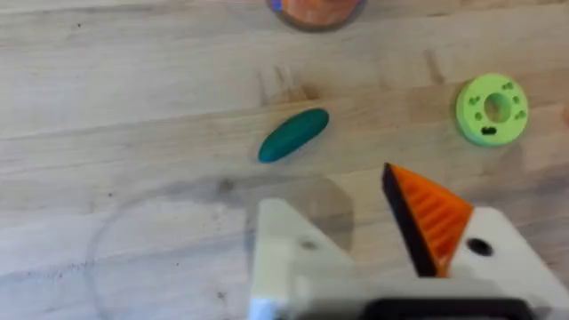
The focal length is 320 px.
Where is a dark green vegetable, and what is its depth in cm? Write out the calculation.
Pixel: (293, 134)
Edge pixels: (257, 157), (326, 111)
Apparent size = sqrt((326 - 257)^2 + (157 - 111)^2) = 83 px
Physical size ≈ 9.2 cm
Distance from the camera = focal length * physical size / apparent size = 320 * 9.2 / 83 = 35.5 cm
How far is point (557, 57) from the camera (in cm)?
43.9
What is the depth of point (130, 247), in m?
0.35
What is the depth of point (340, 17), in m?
0.36
